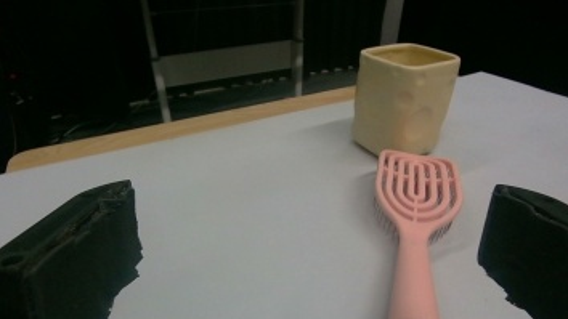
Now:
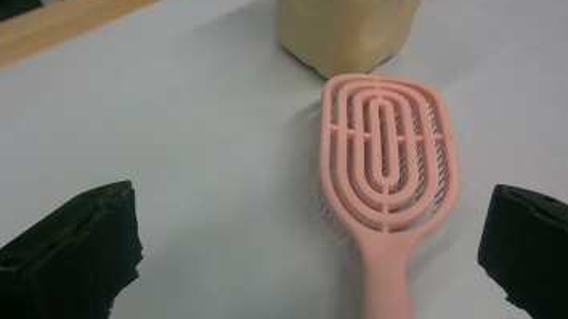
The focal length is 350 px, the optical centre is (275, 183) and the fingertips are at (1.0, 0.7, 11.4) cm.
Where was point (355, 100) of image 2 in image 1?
[400, 161]
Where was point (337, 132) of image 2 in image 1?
[387, 171]
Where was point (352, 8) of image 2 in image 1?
[399, 112]
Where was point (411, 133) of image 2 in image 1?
[434, 178]
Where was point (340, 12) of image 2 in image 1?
[393, 114]
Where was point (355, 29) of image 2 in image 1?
[400, 126]
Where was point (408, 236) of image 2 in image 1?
[429, 224]
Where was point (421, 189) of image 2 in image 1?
[438, 203]
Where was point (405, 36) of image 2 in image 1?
[436, 139]
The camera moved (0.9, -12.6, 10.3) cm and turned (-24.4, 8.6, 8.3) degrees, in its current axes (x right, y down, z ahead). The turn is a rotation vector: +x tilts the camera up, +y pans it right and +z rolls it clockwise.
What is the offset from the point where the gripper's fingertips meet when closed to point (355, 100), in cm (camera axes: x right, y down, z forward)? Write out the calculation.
In image 1: (400, 161)
Lens distortion: small
With the camera's turn undone = (400, 161) rotated by (24.4, -8.6, -8.3) degrees = (339, -15)
Disparity in y = -15 − 100 = -115 px
Pixels from centre = -15 − 183 = -198 px
Depth = (focal length × move down − pixels from centre × move ahead) / disparity = (350 × (-12.6) − (-198) × 10.3) / (-115) = (-4410 − (-2039.4)) / (-115) = -2370.6 / (-115) = 20.6 cm
Right of the camera = (x − centre x) × depth / focal length = (355 − 275) × 20.6 / 350 = 4.7 cm
Down from the camera = (y − centre y) × depth / focal length = (100 − 183) × 20.6 / 350 = -4.9 cm
Offset = (right, down, depth) − fingertips = (4.7, -4.9, 20.6) − (1.0, 0.7, 11.4) = (3.7, -5.6, 9.2) cm
Between the fingers? no
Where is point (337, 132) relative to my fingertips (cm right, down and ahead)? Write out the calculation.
In image 1: (387, 171)
Lens distortion: small
With the camera's turn undone = (387, 171) rotated by (24.4, -8.6, -8.3) degrees = (326, -1)
Disparity in y = -1 − 132 = -133 px
Pixels from centre = -1 − 183 = -184 px
Depth = (focal length × move down − pixels from centre × move ahead) / disparity = (350 × (-12.6) − (-184) × 10.3) / (-133) = (-4410 − (-1895.2)) / (-133) = -2514.8 / (-133) = 18.9 cm
Right of the camera = (x − centre x) × depth / focal length = (337 − 275) × 18.9 / 350 = 3.3 cm
Down from the camera = (y − centre y) × depth / focal length = (132 − 183) × 18.9 / 350 = -2.8 cm
Offset = (right, down, depth) − fingertips = (3.3, -2.8, 18.9) − (1.0, 0.7, 11.4) = (2.3, -3.5, 7.5) cm
Between the fingers? no
